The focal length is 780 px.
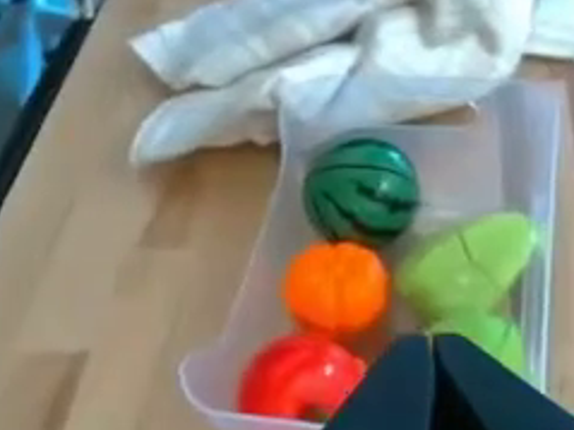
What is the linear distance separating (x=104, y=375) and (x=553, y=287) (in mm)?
234

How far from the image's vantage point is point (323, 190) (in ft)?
1.310

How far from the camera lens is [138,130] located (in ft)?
1.763

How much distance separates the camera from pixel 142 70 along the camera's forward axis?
582 millimetres

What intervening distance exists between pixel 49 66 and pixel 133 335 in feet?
0.903

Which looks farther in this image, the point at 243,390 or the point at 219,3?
the point at 219,3

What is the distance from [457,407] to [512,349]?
0.255 meters

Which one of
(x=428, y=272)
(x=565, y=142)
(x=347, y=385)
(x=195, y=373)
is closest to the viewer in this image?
(x=347, y=385)

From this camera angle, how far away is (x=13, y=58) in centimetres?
221.5

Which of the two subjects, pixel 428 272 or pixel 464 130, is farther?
pixel 464 130

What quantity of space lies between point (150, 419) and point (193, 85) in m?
0.239

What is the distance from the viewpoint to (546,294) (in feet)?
1.257

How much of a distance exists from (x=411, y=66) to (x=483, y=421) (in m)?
0.403

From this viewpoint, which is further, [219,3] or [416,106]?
[219,3]

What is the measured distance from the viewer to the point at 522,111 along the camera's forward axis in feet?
1.560

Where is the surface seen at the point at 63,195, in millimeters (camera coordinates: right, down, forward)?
(-139, -12, 507)

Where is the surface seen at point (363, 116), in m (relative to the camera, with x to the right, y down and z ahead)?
(0.046, -0.058, 0.461)

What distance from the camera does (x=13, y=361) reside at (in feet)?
1.395

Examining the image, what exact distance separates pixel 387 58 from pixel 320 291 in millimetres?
163

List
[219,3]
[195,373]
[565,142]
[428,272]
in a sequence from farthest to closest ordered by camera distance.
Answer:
[219,3]
[565,142]
[195,373]
[428,272]

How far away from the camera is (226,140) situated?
0.493 metres

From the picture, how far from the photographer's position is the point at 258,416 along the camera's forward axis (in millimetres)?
309

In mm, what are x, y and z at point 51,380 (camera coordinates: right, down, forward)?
(-120, 86, 411)
